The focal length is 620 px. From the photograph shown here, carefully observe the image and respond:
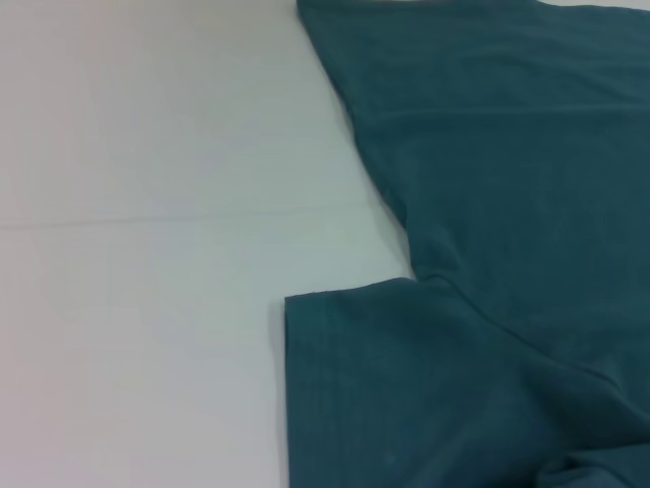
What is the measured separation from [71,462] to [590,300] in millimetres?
246

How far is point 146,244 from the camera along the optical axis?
0.324m

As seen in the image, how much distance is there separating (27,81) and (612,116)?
43.5 cm

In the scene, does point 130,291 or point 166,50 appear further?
point 166,50

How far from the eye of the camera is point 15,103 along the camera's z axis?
42.8 cm

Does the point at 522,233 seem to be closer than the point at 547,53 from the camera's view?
Yes

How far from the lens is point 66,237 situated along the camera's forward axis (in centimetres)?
32.3

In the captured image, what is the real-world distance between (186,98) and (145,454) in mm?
289

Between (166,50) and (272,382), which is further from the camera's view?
(166,50)

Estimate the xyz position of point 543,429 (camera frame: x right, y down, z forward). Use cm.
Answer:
(9.0, 7.2, 24.8)

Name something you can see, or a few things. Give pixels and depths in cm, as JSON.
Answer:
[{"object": "shirt", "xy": [488, 203], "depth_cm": 37.2}]

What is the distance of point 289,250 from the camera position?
1.076 feet

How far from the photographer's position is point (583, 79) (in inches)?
20.57

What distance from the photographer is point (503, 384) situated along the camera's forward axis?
0.264 m

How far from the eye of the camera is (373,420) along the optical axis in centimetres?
24.8

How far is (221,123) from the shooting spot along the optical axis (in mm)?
427

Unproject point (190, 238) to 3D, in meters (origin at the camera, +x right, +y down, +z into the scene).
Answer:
(-0.068, -0.005, 0.330)

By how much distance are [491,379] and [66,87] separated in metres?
0.358
